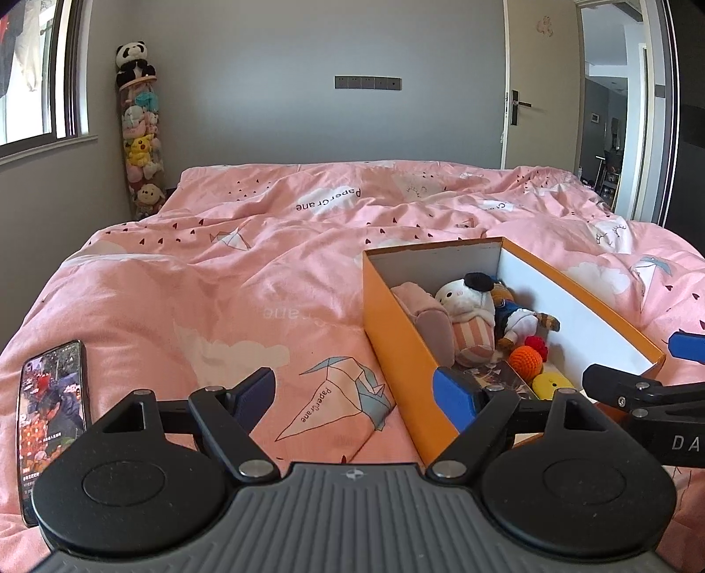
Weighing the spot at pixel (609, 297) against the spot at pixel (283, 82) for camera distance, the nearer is the spot at pixel (609, 297).
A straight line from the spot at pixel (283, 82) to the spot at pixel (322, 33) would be 0.41 m long.
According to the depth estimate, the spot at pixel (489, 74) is 1.69 m from the camera.
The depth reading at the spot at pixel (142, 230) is 0.53 m.
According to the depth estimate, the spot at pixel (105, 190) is 1.42 m from the camera.
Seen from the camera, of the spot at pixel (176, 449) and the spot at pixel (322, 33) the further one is the spot at pixel (322, 33).
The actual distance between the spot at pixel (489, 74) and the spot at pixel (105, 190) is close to 2.50 m.
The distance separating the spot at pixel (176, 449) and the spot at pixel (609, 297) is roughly 0.52 m.
